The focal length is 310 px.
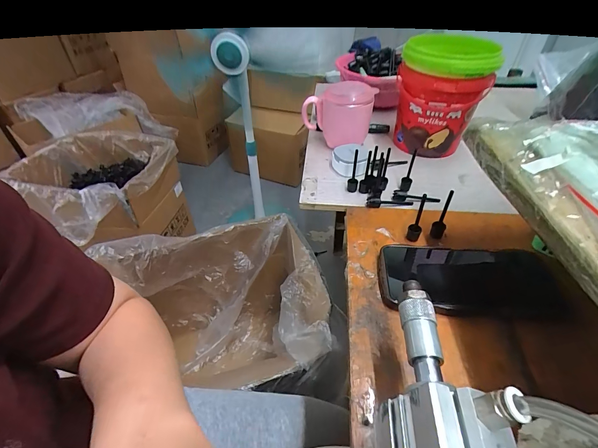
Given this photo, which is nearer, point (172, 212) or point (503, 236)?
point (503, 236)

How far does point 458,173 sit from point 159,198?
1.02m

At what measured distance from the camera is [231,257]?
84.9 centimetres

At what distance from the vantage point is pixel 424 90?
0.44 meters

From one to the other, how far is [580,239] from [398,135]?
0.37m

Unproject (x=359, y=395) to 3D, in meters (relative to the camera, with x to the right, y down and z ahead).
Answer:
(0.047, 0.134, 0.242)

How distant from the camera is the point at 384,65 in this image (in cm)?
59.2

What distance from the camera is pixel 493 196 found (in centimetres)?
41.5

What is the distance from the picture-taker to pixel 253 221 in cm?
78.3

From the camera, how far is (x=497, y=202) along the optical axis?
41.1cm

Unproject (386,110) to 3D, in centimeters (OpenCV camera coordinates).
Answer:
(18.0, -23.4, 63.9)

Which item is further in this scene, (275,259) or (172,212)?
(172,212)

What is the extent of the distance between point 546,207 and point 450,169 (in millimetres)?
298

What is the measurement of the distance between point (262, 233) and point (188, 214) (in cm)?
65.0

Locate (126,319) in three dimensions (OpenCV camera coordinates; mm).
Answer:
(-143, 79, 257)

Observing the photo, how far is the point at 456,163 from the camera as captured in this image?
48.9cm

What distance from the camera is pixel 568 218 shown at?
19.0cm

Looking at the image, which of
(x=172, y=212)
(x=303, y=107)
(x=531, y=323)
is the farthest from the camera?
(x=172, y=212)

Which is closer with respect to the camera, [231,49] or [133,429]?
[133,429]

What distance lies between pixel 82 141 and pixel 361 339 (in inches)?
54.28

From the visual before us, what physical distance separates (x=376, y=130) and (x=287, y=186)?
1.05 metres

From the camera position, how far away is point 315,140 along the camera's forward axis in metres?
0.55

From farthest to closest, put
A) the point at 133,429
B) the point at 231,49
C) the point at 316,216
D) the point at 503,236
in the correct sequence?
the point at 316,216
the point at 231,49
the point at 503,236
the point at 133,429
